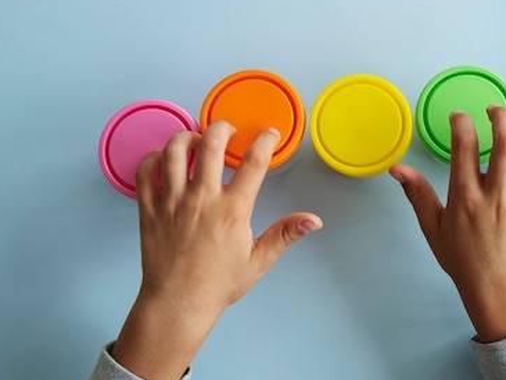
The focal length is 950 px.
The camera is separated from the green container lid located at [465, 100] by 582 mm.
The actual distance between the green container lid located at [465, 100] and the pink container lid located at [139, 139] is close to 199 mm.
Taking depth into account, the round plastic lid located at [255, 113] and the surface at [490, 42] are 156 mm apart.
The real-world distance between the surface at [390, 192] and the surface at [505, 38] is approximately 124 mm.
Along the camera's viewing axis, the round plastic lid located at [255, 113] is 575 mm out.
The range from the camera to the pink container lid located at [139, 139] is 577 mm.
